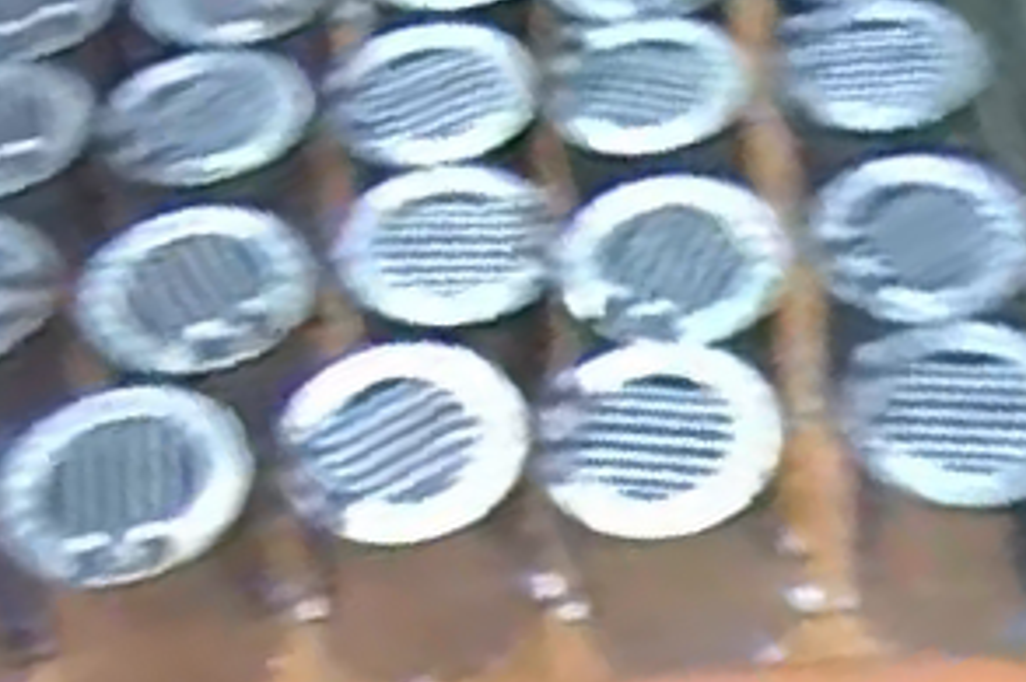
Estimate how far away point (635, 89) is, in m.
0.91
